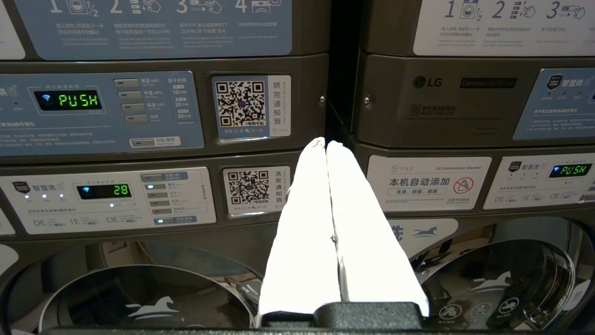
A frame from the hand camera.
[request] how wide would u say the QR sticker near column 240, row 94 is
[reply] About 6 centimeters, judging by the image.
